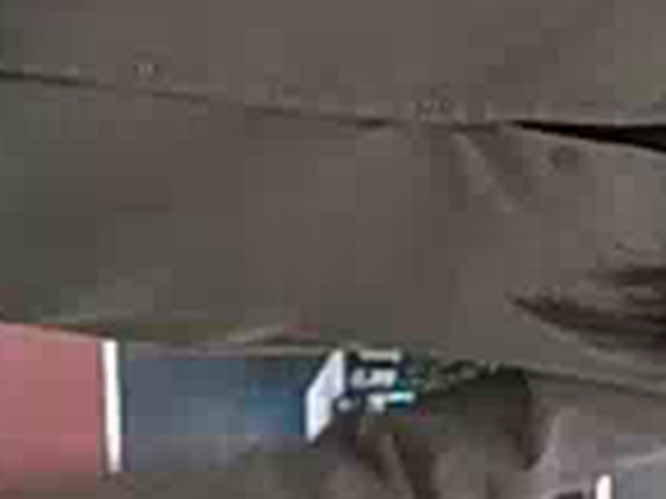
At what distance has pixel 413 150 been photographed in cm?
62.5

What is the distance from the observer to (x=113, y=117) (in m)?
0.63

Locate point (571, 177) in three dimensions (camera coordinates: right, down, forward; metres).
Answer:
(0.150, -0.045, 0.619)

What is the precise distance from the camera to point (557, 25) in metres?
0.61

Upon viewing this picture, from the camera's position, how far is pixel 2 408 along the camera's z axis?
2.48 metres

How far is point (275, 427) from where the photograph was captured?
5885mm

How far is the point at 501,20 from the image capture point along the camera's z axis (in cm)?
61.1

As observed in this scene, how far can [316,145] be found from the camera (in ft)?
2.06

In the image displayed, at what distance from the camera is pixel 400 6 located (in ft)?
2.01

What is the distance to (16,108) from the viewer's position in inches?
25.16
